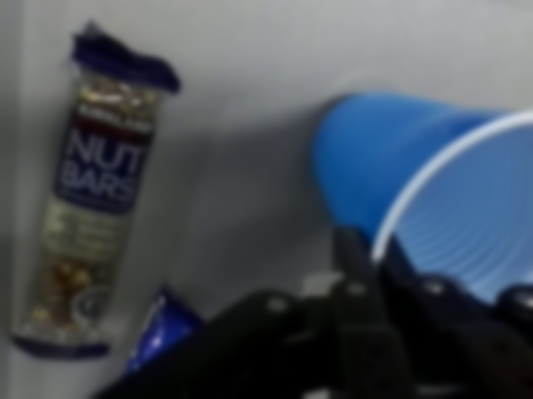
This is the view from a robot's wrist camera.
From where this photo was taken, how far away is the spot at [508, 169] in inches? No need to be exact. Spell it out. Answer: Eight inches
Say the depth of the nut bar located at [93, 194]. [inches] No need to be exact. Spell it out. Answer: Nine inches
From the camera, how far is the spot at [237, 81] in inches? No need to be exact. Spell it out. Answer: Ten inches
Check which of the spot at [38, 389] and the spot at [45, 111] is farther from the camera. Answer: The spot at [38, 389]
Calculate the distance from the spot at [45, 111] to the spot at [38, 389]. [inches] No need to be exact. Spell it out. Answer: Six inches
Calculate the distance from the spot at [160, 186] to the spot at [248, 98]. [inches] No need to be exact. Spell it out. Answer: Two inches
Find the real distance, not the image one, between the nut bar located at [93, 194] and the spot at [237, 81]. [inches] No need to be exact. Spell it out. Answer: Three inches
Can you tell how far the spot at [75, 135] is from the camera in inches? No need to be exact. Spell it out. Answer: Nine inches
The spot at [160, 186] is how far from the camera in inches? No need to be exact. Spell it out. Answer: Ten inches
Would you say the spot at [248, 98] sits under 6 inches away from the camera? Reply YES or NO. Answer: NO
